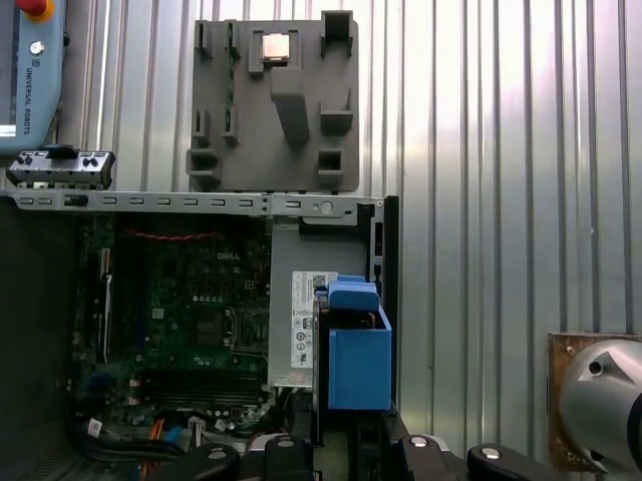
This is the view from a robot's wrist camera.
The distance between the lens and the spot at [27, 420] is 39.6 centimetres.
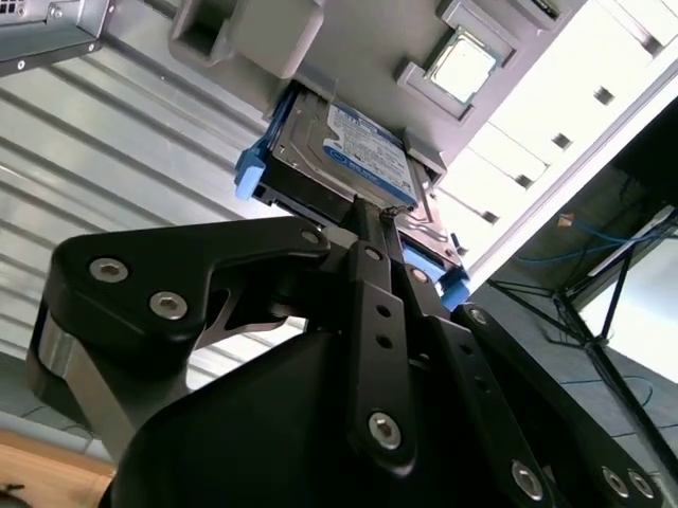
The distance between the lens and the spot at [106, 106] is 31.2 centimetres.
